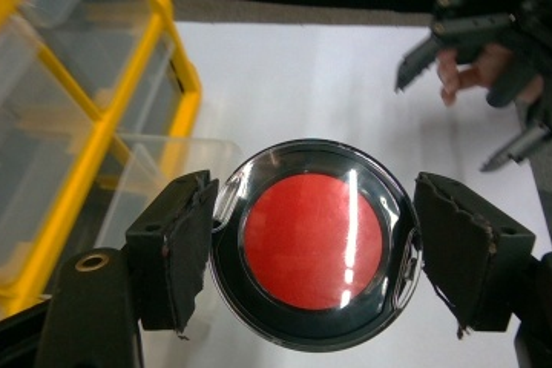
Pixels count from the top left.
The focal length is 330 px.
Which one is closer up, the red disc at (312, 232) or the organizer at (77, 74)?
Between the organizer at (77, 74) and the red disc at (312, 232), the nearer to the camera turns out to be the red disc.
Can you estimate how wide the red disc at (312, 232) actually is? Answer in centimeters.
In reality, the red disc at (312, 232) is 3.3 cm wide.
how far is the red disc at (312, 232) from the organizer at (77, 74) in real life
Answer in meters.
The distance separating the organizer at (77, 74) and the red disc at (312, 232) is roughly 0.205 m.
